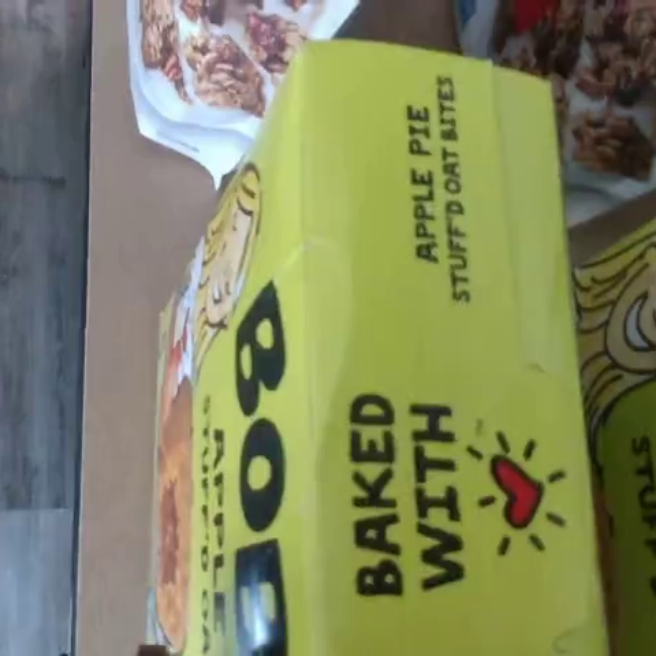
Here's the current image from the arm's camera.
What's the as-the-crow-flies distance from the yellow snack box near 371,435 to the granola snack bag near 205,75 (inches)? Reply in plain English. About 6.5 in.
